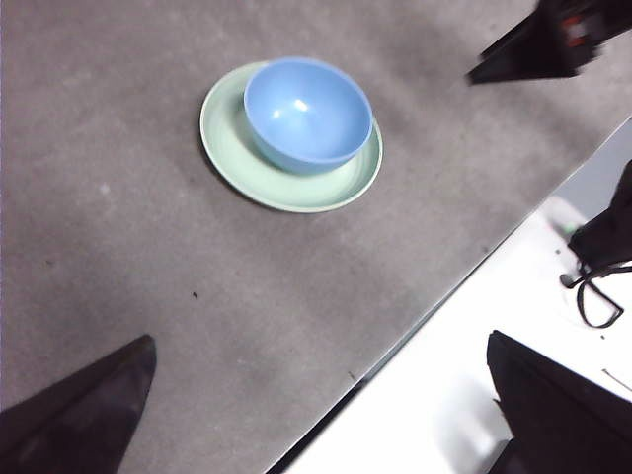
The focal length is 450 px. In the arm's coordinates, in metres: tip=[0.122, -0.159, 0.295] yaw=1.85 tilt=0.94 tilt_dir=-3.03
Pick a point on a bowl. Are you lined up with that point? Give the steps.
Bowl: pixel (307, 111)
Going straight down, the gripper lands at: (246, 460)
Gap right in the picture: about 0.037 m
Gap up in the picture: about 0.361 m
Picture right, in the arm's axes = (cos(yaw), sin(yaw)) = (cos(1.85), sin(1.85)) = (-0.276, 0.961)
Picture up, in the arm's axes = (-sin(yaw), cos(yaw)) = (-0.961, -0.276)
Move = gap right * picture right + gap up * picture up = 0.037 * (-0.276, 0.961) + 0.361 * (-0.961, -0.276) = (-0.357, -0.064) m
Goal = tip + move = (0.122, -0.159) + (-0.357, -0.064) = (-0.235, -0.223) m
Distance to move = sqrt((-0.357)^2 + (-0.064)^2) = 0.363 m
Lined up (within 0.02 m)? 0.363 >= 0.02, so no
